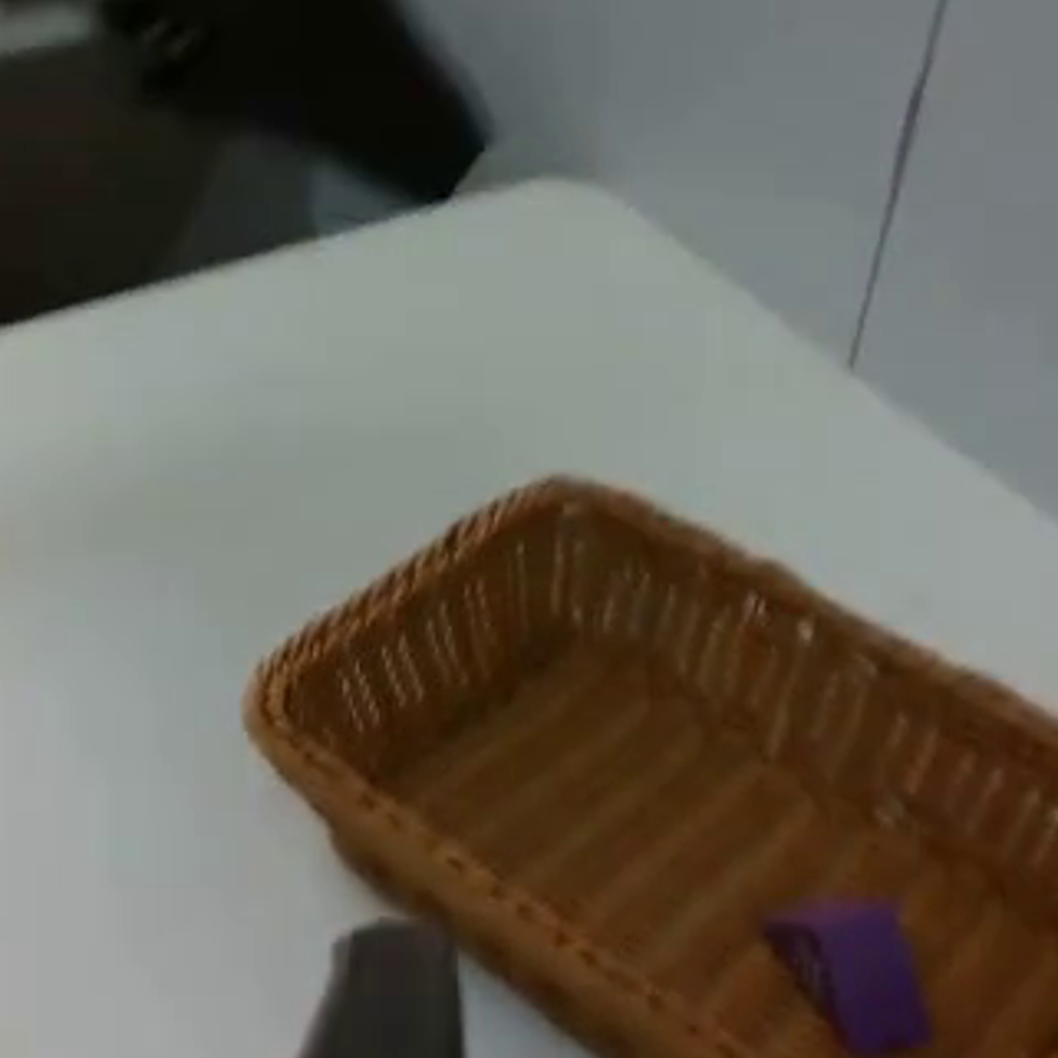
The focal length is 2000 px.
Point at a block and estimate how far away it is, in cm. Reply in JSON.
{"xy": [848, 954], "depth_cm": 64.1}
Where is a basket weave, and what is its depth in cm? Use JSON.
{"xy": [591, 733], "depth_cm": 75.6}
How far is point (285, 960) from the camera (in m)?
0.674
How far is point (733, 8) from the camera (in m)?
0.986
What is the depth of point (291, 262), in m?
1.032
